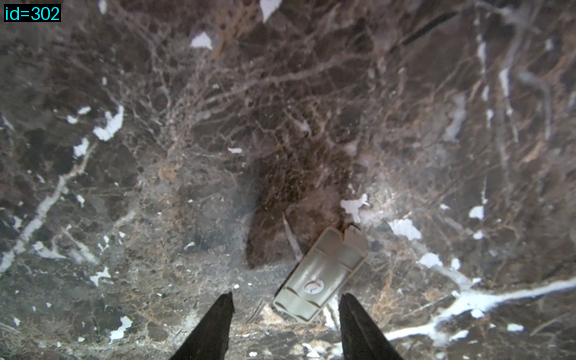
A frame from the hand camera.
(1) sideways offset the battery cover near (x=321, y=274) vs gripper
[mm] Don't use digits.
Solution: nineteen millimetres to the right
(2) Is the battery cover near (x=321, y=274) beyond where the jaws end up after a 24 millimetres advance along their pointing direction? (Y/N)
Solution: N
